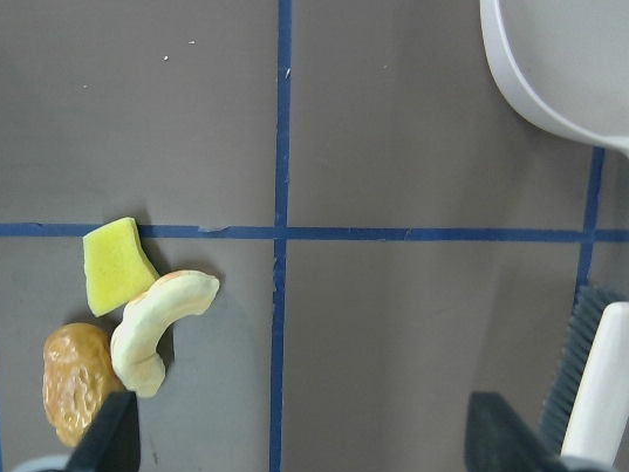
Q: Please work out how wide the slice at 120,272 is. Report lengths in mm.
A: approx. 49 mm
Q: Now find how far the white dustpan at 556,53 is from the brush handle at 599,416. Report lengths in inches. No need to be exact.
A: approx. 11 in
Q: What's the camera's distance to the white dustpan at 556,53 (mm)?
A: approx. 407 mm
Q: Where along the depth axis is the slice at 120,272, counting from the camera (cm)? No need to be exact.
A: approx. 42 cm
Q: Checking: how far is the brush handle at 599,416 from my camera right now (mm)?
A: approx. 386 mm
